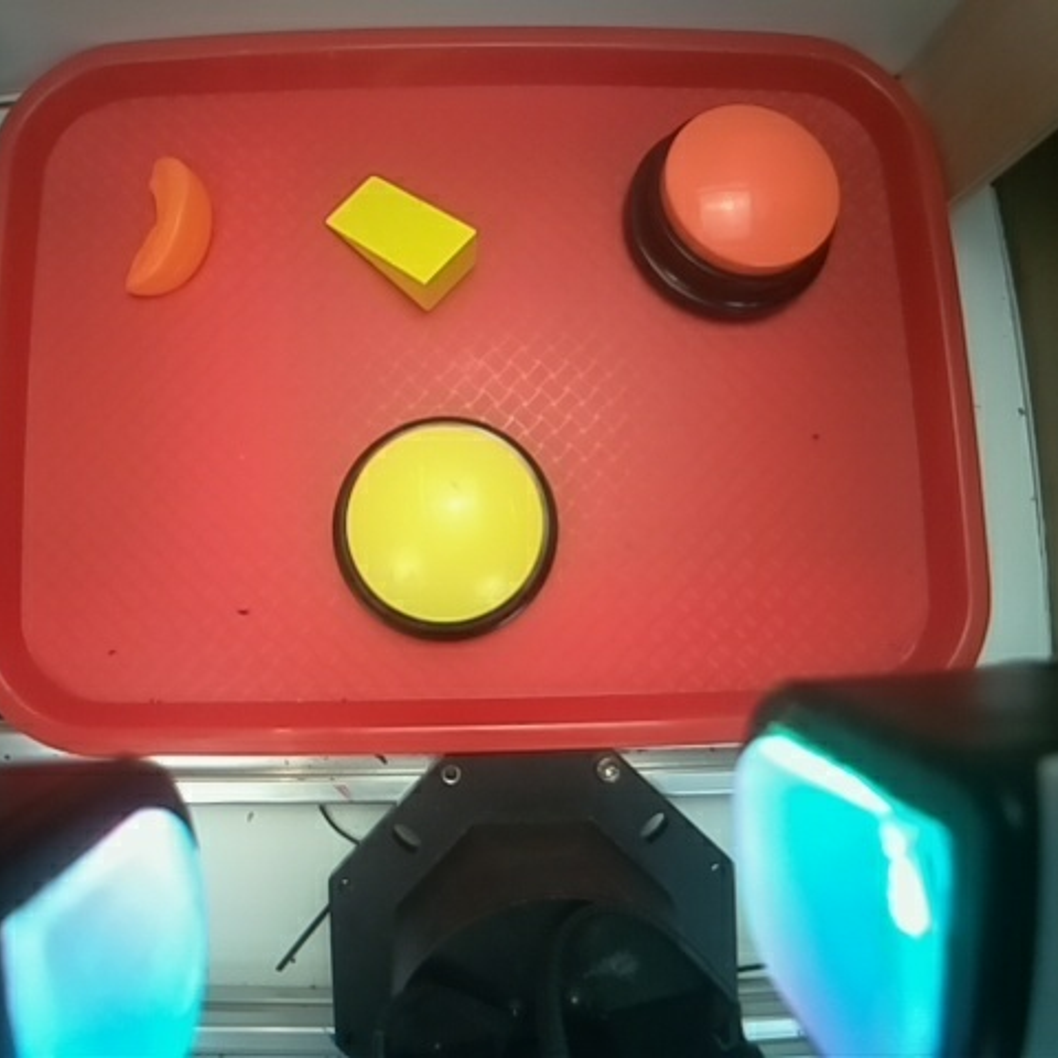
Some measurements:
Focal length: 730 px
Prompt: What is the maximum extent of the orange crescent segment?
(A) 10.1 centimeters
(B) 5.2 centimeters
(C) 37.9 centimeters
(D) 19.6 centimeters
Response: (B)

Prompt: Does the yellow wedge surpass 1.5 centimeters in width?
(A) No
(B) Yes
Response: (B)

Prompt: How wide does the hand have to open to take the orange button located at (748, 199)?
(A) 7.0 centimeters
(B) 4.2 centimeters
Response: (A)

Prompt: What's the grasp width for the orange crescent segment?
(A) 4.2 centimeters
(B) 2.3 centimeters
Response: (B)

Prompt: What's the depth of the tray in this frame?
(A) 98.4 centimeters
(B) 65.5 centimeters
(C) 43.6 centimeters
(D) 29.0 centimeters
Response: (D)

